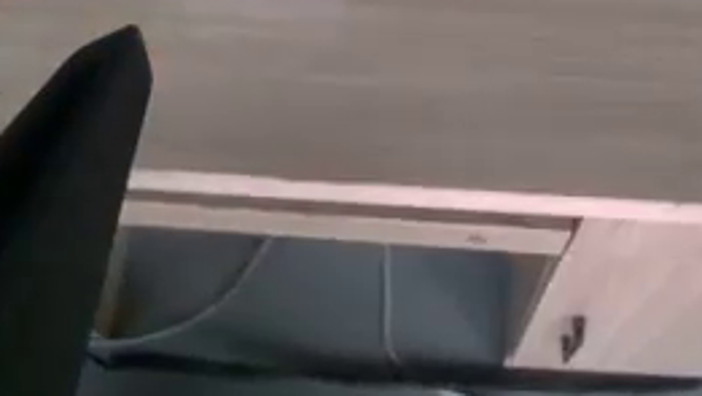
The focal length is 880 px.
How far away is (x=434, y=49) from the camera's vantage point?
1.512 feet

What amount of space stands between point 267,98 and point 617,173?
18.1 cm

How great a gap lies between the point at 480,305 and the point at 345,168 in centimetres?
69.2

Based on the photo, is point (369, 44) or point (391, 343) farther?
point (391, 343)

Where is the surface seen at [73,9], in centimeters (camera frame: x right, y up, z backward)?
(-14.9, 10.3, -48.3)

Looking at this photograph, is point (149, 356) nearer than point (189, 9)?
No

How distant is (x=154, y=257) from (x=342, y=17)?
0.74m

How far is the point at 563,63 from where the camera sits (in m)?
0.45

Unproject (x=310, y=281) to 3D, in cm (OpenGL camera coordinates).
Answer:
(-4.7, -10.1, -112.1)

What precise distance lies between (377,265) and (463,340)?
141mm

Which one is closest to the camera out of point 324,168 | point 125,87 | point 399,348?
point 125,87

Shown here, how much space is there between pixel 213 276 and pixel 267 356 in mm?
124

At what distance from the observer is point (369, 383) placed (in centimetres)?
108.0

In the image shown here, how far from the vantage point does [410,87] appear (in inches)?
17.87

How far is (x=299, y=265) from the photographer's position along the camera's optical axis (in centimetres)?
113.0

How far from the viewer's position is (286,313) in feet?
3.64

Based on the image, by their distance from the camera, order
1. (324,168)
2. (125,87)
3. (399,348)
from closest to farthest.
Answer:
(125,87)
(324,168)
(399,348)

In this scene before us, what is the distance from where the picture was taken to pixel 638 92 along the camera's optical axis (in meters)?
0.45

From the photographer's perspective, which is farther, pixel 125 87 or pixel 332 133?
pixel 332 133

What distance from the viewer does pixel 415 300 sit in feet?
3.62

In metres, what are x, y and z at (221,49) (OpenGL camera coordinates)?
(-0.067, 0.079, -0.468)

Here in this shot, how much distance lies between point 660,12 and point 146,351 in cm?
81.7

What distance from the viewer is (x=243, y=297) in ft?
3.68
